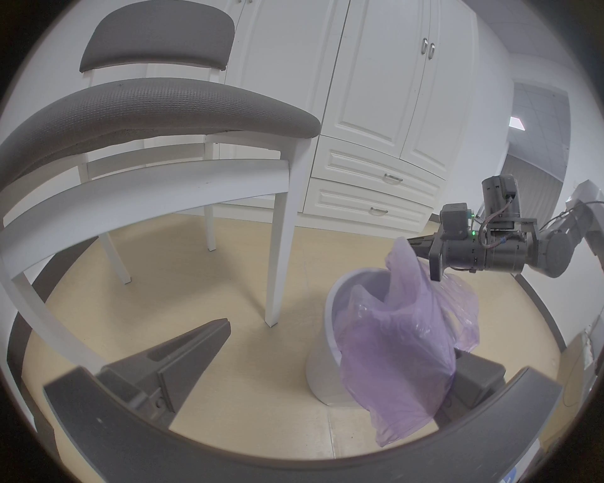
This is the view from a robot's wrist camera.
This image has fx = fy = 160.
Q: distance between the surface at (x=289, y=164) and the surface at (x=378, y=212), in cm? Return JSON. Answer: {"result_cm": 77.4}
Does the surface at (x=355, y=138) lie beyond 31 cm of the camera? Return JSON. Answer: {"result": true}
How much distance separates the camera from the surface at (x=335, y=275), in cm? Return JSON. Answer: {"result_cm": 60.5}
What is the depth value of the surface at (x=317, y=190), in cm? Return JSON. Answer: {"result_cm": 73.3}
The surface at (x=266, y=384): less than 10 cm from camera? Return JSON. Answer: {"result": false}
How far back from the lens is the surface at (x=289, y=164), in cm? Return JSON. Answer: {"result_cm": 18.4}
